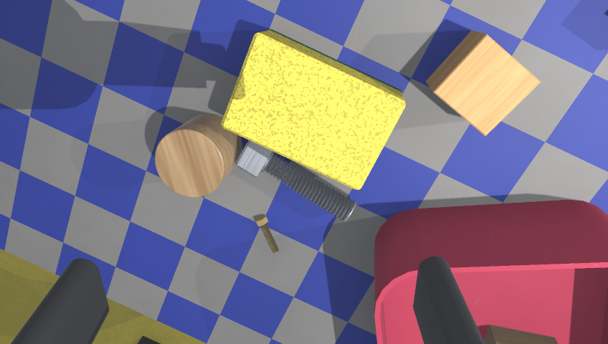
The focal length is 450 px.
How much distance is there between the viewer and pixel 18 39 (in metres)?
0.30

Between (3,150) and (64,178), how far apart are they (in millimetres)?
49

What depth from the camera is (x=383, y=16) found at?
258mm

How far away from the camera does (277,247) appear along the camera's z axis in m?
0.32

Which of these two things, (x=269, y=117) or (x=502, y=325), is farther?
(x=502, y=325)

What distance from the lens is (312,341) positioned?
0.35 metres

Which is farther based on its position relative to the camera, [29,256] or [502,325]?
[29,256]

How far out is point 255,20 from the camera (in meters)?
0.27

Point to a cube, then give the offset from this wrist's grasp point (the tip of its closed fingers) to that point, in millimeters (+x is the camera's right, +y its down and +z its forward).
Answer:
(482, 82), offset (101, -72, 126)

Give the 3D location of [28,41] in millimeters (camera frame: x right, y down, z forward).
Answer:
(-183, -86, 296)

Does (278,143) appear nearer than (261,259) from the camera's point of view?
Yes

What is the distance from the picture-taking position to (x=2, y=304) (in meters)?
1.66

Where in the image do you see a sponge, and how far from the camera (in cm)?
[312,108], 24.7 cm

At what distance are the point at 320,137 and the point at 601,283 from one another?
21.2 cm

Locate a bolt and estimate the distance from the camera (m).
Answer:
(300,181), 0.283 m

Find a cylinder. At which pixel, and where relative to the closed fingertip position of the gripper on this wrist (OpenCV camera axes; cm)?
(197, 155), offset (-5.2, -3.5, 16.0)

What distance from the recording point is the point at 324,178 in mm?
299

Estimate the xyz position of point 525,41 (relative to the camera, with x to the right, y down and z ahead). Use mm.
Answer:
(125, -74, 252)

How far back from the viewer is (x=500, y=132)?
0.27 meters

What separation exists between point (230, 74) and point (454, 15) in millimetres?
138

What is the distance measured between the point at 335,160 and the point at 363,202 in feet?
0.19
